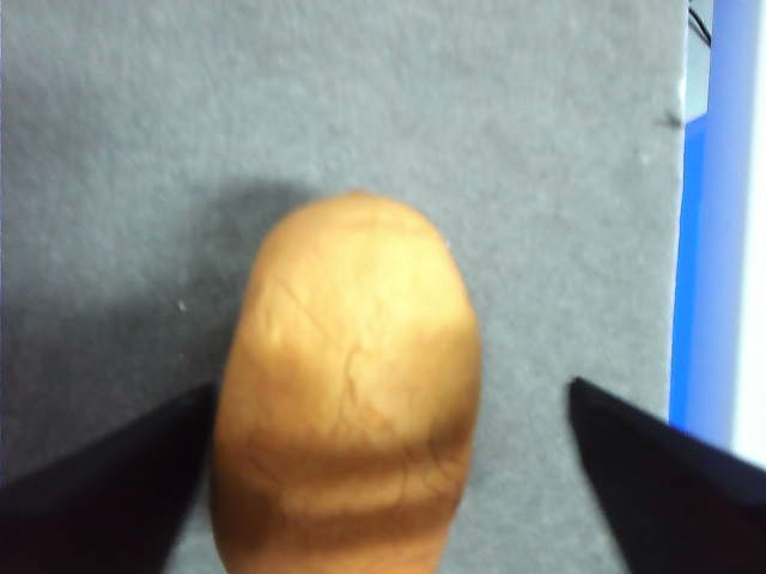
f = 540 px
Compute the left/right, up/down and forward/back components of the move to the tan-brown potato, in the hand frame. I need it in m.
0.007 metres to the left; 0.020 metres up; 0.031 metres back
